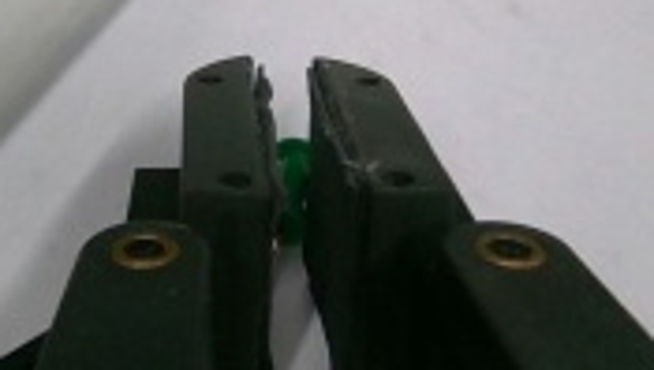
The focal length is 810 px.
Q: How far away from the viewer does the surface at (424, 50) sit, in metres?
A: around 0.132 m
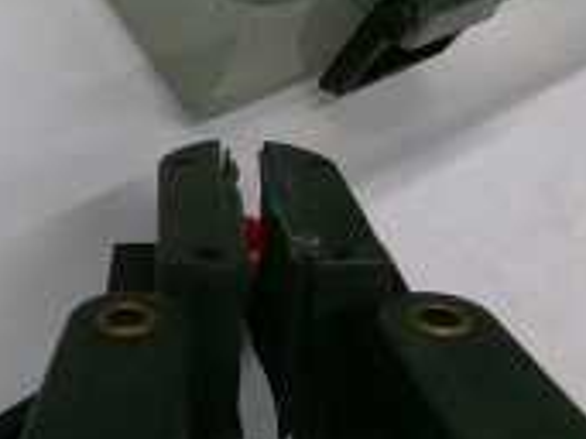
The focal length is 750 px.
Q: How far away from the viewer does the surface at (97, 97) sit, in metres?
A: around 0.120 m
